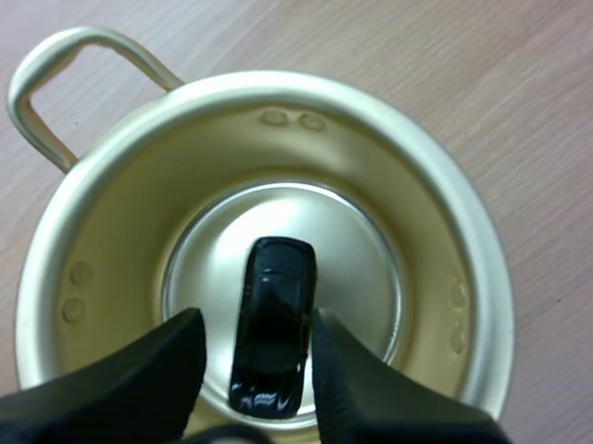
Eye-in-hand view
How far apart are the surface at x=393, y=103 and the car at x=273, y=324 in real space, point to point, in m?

It's about 0.140 meters.

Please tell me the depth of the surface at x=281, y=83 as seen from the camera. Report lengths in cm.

Approximately 12.7 centimeters.

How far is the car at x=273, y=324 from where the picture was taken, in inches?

4.7 inches or so.

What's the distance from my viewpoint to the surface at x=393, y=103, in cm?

Its depth is about 19.6 centimeters.

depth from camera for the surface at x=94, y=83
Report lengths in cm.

The camera is 22.1 centimeters from the surface at x=94, y=83.

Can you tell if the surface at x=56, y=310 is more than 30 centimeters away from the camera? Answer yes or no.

no

